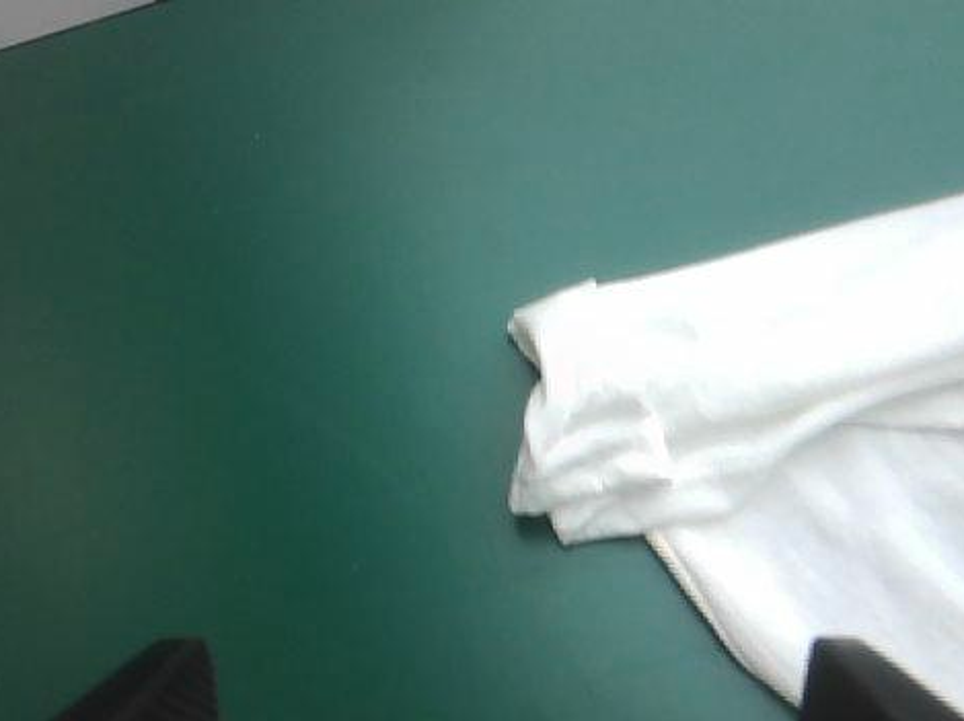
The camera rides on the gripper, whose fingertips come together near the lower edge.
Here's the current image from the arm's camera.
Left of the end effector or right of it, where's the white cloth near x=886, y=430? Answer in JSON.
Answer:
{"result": "right"}
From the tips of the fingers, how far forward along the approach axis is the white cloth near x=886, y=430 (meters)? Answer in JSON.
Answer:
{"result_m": 0.251}
